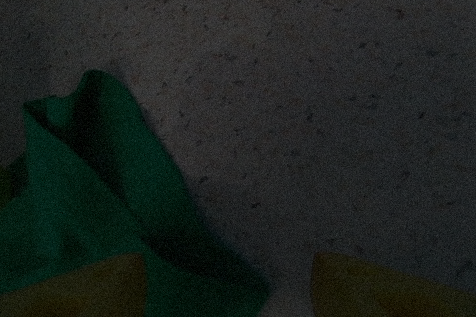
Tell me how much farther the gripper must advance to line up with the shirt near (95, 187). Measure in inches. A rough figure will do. It's 2 inches.
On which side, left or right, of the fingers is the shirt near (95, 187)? Left, I think.
